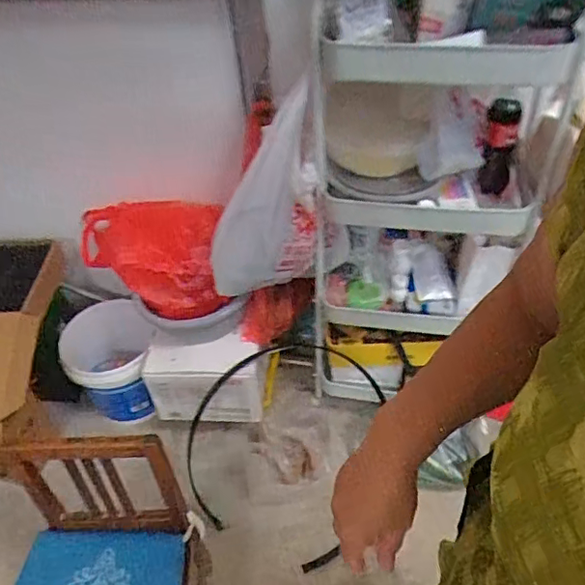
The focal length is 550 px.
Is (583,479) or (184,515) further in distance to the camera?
(184,515)

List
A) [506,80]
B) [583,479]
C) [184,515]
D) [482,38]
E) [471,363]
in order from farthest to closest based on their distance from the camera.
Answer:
[184,515]
[506,80]
[482,38]
[471,363]
[583,479]

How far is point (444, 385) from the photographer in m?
0.469

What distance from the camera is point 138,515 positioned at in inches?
39.40

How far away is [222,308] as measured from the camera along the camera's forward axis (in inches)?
47.30

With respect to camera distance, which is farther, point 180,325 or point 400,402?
point 180,325

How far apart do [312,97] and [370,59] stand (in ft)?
0.590

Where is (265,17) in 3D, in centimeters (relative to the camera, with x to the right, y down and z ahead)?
(-4.4, -45.3, 90.2)

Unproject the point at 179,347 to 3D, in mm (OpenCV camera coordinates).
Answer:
(-271, 130, 1308)

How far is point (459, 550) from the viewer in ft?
1.565

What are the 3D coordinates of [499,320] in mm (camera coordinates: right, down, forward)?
(176, 24, 464)

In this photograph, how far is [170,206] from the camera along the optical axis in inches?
52.65

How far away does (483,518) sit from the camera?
0.443 meters

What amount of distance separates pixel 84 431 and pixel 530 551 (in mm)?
1349

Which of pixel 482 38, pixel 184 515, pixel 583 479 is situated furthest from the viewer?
pixel 184 515

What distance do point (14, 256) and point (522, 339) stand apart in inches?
55.43

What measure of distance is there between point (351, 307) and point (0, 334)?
830 mm

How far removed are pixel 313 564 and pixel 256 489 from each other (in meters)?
0.214

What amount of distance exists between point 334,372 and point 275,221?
49.5 cm

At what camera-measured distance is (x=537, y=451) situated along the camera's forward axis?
0.274m

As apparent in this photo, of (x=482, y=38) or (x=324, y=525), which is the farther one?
(x=324, y=525)

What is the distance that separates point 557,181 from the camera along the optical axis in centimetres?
91.1

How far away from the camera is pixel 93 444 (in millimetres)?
875
